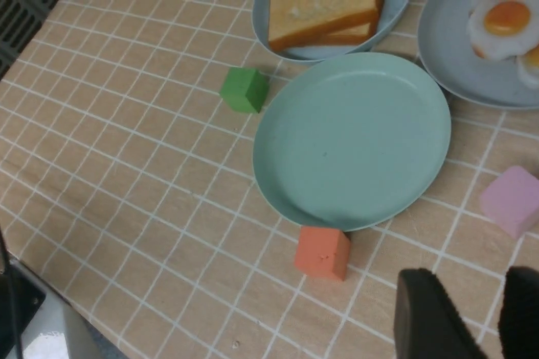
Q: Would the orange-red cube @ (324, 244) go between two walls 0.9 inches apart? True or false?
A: false
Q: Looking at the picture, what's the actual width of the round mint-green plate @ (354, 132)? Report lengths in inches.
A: 7.3 inches
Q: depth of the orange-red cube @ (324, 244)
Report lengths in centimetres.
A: 37.8 centimetres
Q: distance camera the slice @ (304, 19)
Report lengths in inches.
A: 19.1 inches
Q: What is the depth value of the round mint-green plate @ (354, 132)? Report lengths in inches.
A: 17.7 inches
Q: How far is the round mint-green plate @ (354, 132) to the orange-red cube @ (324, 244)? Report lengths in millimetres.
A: 128 millimetres
